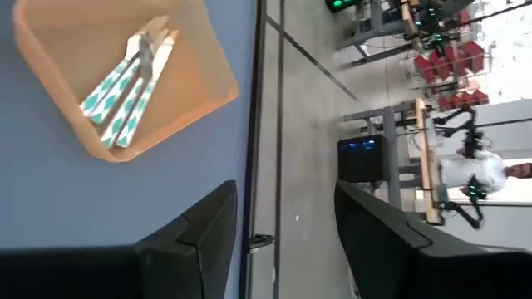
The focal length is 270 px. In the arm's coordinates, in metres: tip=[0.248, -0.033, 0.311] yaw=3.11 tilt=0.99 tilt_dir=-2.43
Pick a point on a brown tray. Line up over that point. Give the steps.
Brown tray: at (72, 32)
Going straight down, the gripper lands at: (68, 206)
Gap right in the picture ≈ -0.032 m
Gap up in the picture ≈ 0.211 m
Picture right, in the arm's axes = (cos(yaw), sin(yaw)) = (cos(3.11), sin(3.11)) = (-1.000, 0.032)
Picture up, in the arm's axes = (-sin(yaw), cos(yaw)) = (-0.032, -1.000)
Move = gap right · picture right + gap up · picture up = -0.032 · (-1.000, 0.032) + 0.211 · (-0.032, -1.000) = (0.025, -0.212) m
New position = tip + move = (0.248, -0.033) + (0.025, -0.212) = (0.273, -0.245) m
Distance to move = √(0.025² + (-0.212)²) = 0.213 m
Lined up before moving (within 0.02 m)? 0.213 ≥ 0.02, so no
